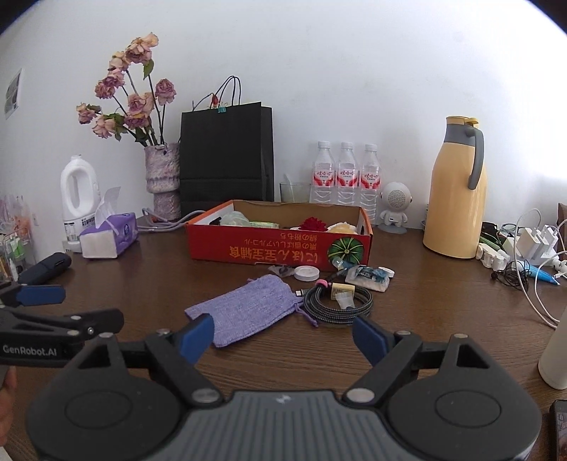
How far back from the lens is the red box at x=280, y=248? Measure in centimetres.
44cm
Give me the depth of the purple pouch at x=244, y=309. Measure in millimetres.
322mm
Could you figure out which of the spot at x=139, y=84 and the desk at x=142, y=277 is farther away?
the spot at x=139, y=84
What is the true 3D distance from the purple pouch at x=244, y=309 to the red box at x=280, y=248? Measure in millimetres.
147mm
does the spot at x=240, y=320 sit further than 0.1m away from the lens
yes
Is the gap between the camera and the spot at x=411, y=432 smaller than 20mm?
no
